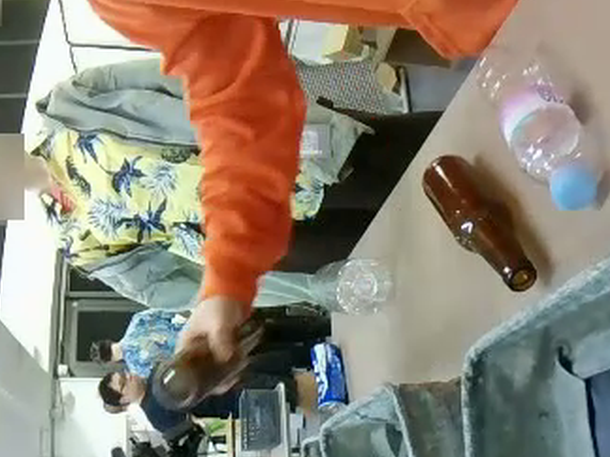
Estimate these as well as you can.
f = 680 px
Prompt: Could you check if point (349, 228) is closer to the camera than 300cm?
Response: Yes.

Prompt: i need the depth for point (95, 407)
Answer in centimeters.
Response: Roughly 535.7cm.

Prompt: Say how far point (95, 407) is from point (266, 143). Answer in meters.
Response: Roughly 5.182m.

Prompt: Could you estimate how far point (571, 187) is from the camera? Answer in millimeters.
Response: Roughly 431mm.

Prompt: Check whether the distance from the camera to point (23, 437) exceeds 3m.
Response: Yes.

